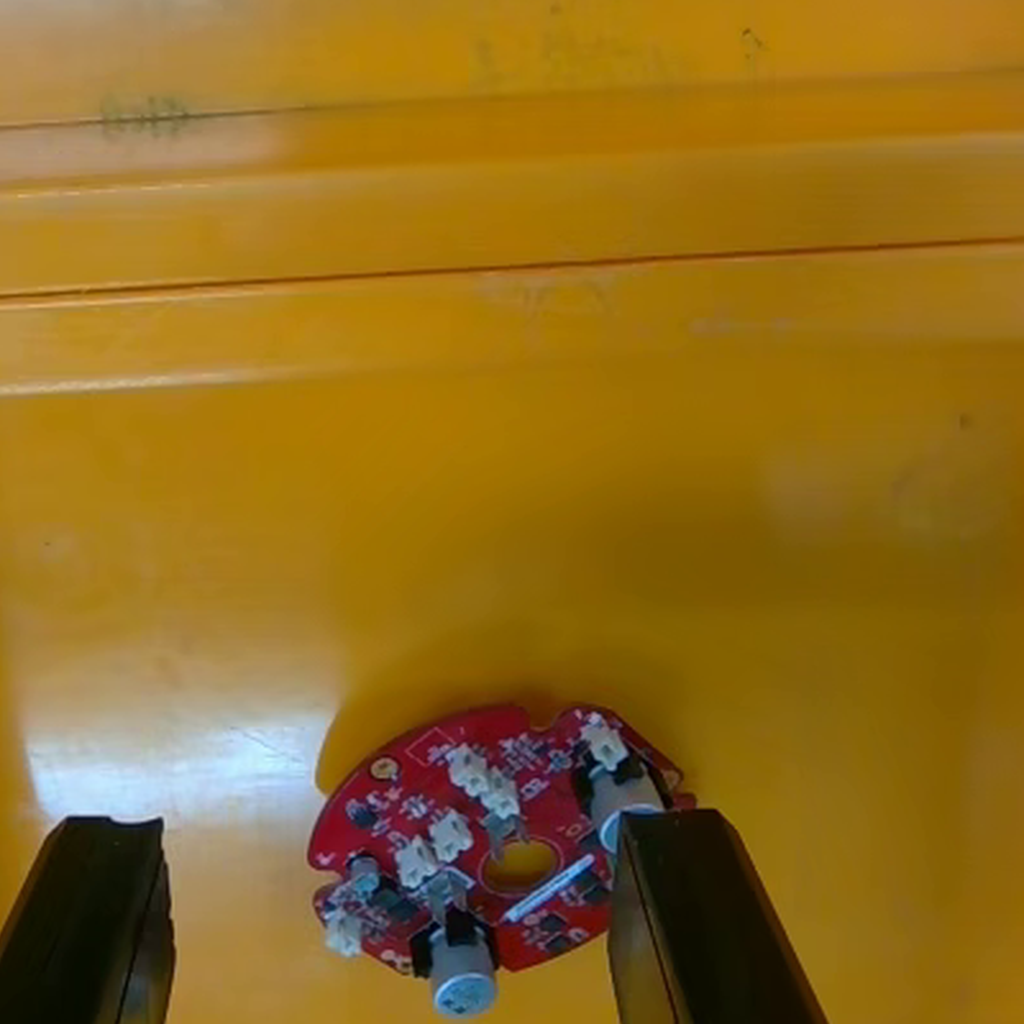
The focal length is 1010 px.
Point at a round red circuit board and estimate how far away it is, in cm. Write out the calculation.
Location: (482, 848)
Opposite edges: (329, 947), (647, 740)
Span in the image = sqrt((647 - 329)^2 + (947 - 740)^2) = 379 px
True span ≈ 9.4 cm
Distance from the camera = focal length * true span / span in the image = 1010 * 9.4 / 379 = 25.1 cm
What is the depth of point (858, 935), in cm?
26.7
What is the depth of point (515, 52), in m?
0.196
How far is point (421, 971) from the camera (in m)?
0.250
